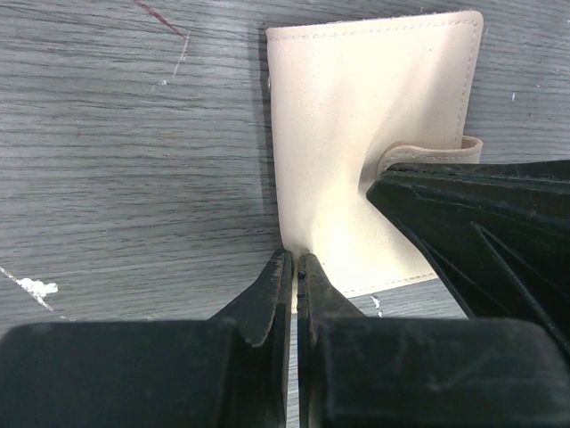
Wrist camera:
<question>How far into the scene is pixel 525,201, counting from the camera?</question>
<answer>about 9.8 cm</answer>
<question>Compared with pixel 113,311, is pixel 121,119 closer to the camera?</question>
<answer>yes</answer>
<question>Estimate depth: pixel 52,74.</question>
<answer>about 10.8 cm</answer>
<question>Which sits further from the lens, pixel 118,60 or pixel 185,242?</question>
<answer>pixel 185,242</answer>
